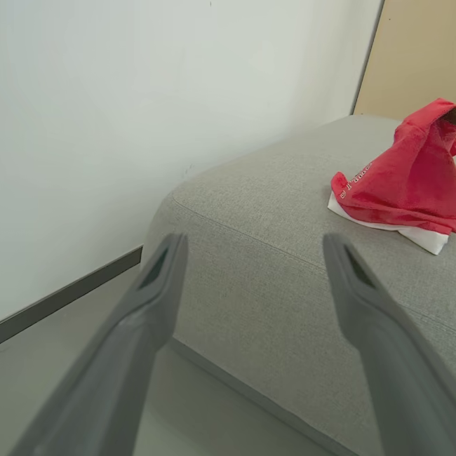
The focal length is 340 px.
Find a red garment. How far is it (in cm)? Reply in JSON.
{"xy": [404, 191], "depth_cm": 39.8}
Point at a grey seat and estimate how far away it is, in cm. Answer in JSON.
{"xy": [257, 332], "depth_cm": 44.7}
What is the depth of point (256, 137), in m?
1.135
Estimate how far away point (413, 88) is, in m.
1.647
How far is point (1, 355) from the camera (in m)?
0.597
